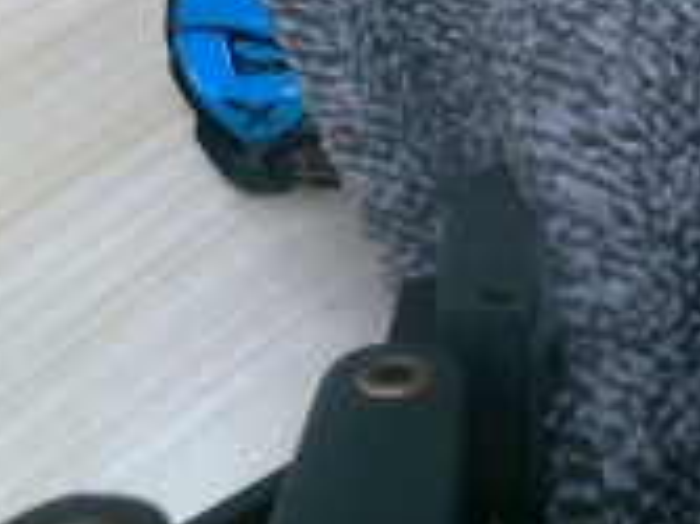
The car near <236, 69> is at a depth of 17.6cm.
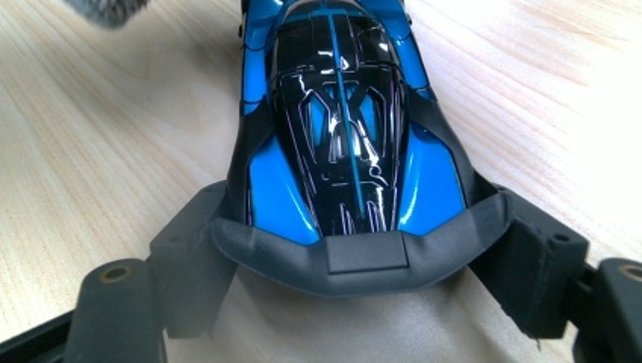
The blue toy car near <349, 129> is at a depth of 7.6cm.
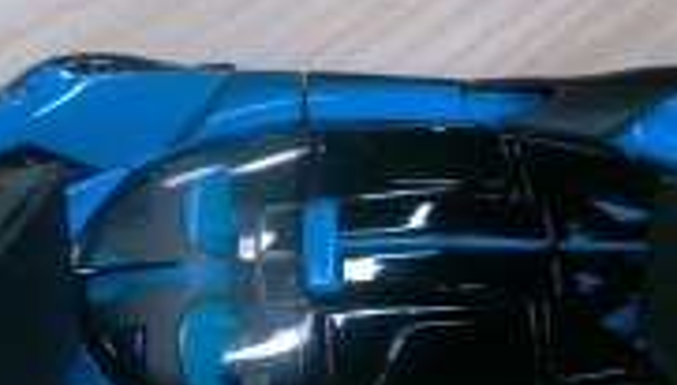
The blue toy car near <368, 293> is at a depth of 8.7cm.
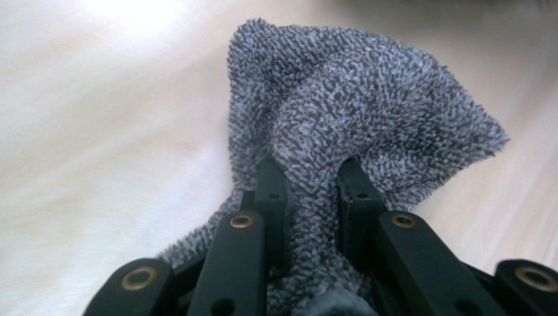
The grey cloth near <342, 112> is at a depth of 9.0cm.
